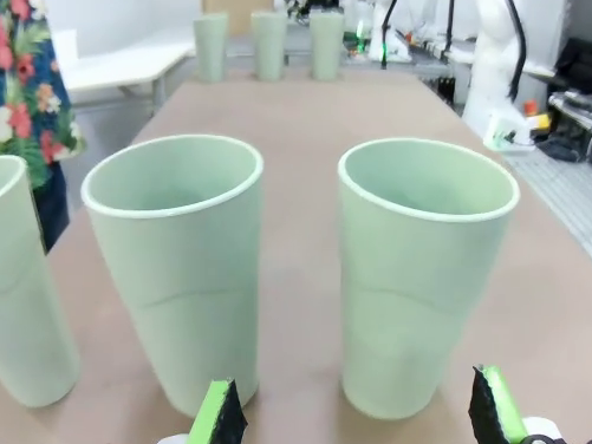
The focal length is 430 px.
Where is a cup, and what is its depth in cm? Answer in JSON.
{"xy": [411, 226], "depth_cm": 16.9}
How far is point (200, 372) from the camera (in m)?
0.23
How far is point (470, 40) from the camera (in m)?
2.72
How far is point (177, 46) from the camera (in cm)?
150.2
